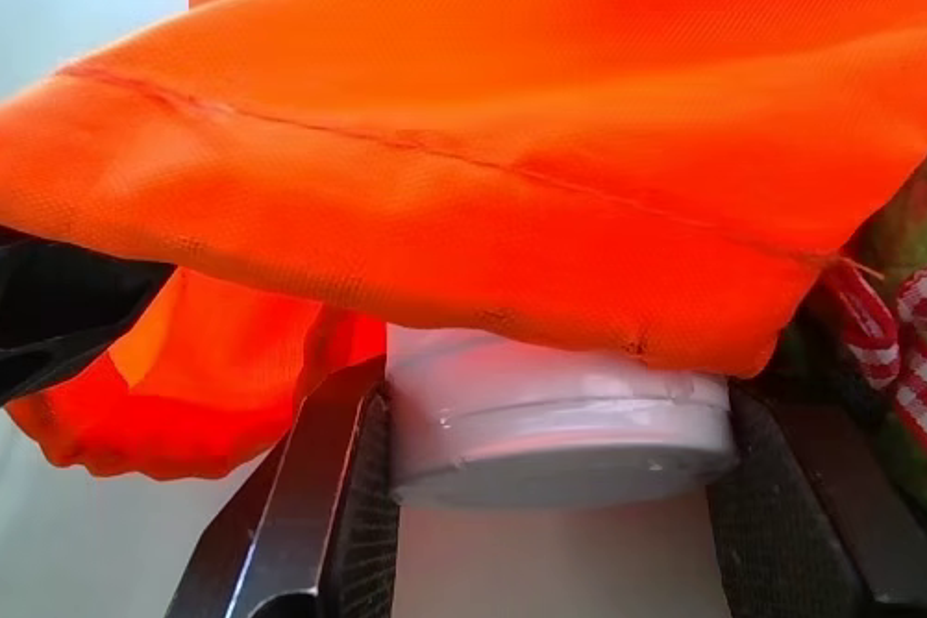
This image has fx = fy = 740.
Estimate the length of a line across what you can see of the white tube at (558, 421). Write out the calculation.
Actual size ≈ 3.4 cm
Opposite edges: (393, 416), (729, 427)
Apparent size = √((729 − 393)² + (427 − 416)²) = 336 px
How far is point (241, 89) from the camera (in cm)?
6.4
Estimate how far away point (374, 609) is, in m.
0.070
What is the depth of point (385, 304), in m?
0.064
